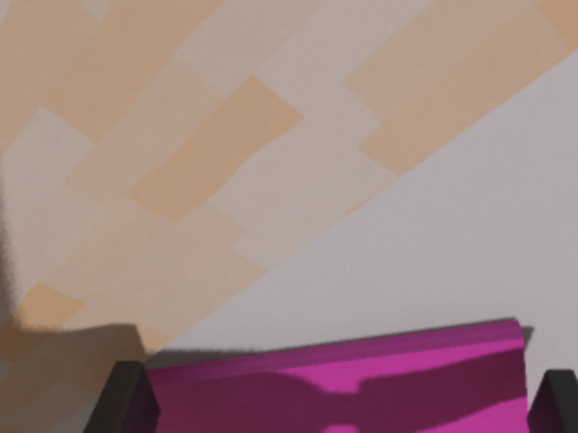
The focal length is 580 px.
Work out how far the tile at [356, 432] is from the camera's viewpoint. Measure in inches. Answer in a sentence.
In this image, the depth of the tile at [356, 432] is roughly 6.3 in.
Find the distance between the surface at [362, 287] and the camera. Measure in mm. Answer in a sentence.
The z-distance from the camera to the surface at [362, 287] is 129 mm.
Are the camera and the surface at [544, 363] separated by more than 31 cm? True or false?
false
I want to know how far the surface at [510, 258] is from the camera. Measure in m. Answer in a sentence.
The estimated depth of the surface at [510, 258] from the camera is 0.119 m.
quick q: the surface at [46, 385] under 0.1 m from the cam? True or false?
false
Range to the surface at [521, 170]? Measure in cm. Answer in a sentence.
The surface at [521, 170] is at a depth of 10.3 cm.
